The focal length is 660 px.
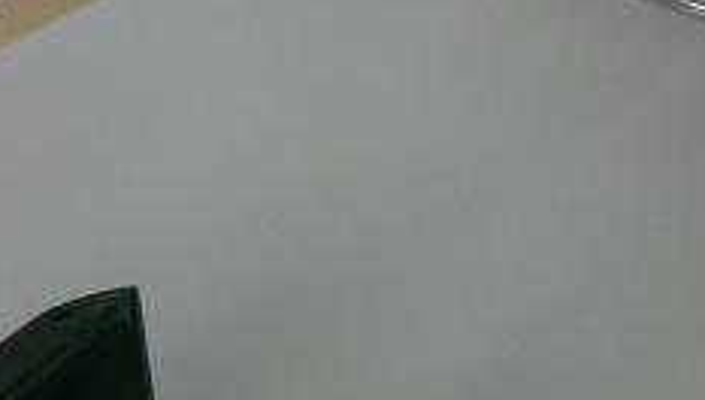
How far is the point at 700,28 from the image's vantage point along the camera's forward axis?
33.2 centimetres

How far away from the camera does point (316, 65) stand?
334mm

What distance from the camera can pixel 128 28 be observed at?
0.369 m

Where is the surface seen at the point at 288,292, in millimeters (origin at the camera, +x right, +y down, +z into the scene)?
(-22, 34, 239)

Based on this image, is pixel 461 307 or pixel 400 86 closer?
pixel 461 307

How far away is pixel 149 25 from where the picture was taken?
1.211ft

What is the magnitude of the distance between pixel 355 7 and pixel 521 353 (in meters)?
0.226

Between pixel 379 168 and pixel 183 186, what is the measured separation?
82 mm

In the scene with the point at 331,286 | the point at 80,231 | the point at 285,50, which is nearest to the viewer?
the point at 331,286

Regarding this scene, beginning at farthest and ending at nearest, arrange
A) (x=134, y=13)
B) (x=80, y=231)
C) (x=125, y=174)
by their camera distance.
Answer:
(x=134, y=13), (x=125, y=174), (x=80, y=231)

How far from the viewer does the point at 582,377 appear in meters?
0.204

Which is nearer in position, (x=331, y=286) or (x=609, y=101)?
(x=331, y=286)

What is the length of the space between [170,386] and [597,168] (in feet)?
0.609

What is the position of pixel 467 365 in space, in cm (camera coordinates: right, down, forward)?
(3.8, 5.4, 21.1)

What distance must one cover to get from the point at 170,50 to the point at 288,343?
0.191 meters

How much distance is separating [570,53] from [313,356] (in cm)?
20.4

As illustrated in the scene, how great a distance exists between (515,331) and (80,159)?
7.88 inches

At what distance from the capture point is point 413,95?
1.020 feet

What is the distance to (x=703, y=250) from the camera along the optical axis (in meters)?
0.234

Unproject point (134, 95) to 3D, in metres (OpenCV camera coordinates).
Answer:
(-0.102, -0.048, 0.328)

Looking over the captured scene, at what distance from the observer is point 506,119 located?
295 millimetres

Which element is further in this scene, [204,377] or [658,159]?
[658,159]

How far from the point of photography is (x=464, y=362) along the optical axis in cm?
21.2
